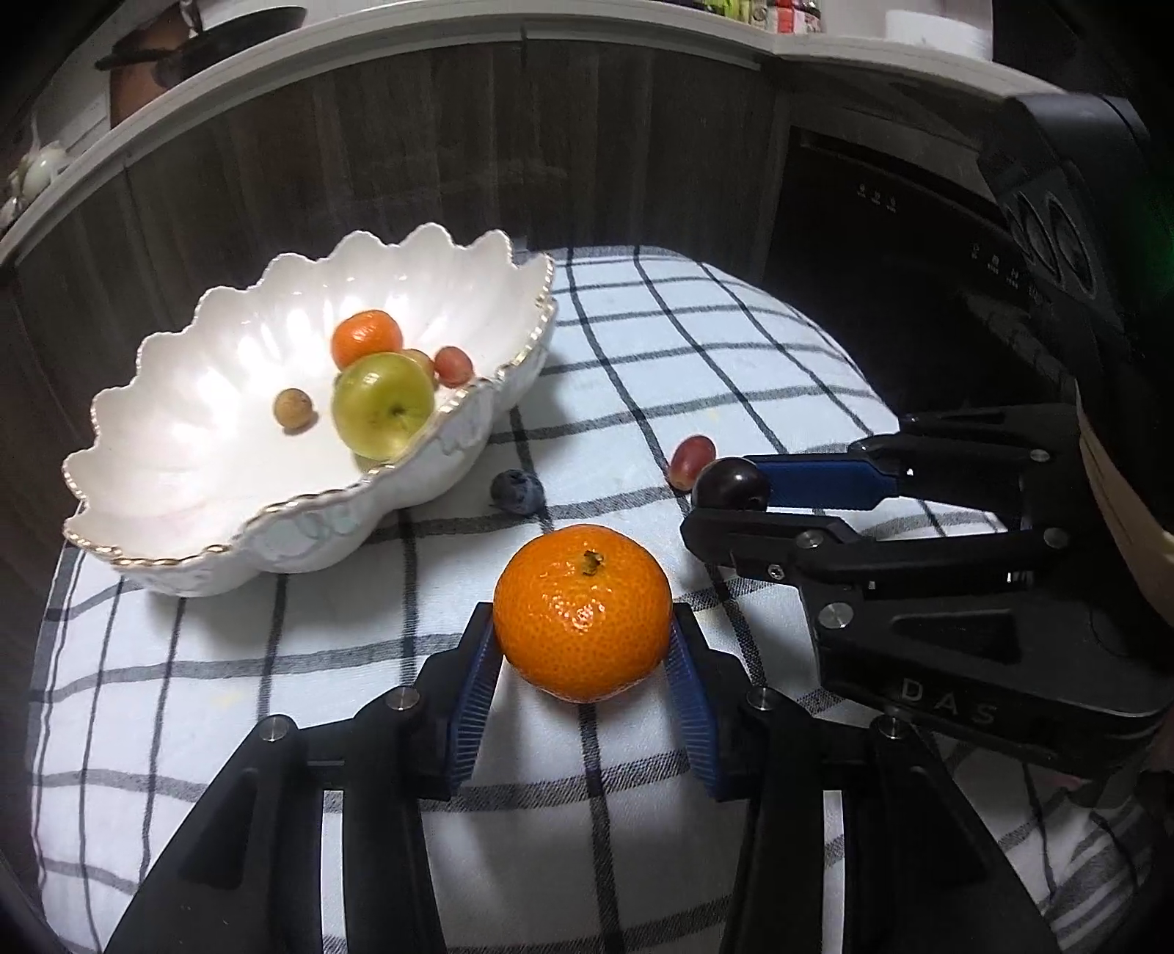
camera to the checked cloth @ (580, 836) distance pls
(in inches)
The distance between the lens and the checked cloth @ (580, 836) is 4.1 in.
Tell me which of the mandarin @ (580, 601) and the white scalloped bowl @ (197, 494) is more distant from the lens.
Of the mandarin @ (580, 601) and the white scalloped bowl @ (197, 494), the camera is farther from the white scalloped bowl.
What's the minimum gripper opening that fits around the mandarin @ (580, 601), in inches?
For the mandarin @ (580, 601), the width is 1.7 in.
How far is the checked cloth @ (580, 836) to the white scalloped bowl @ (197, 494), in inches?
The vector from the checked cloth @ (580, 836) to the white scalloped bowl @ (197, 494) has a length of 9.4 in.
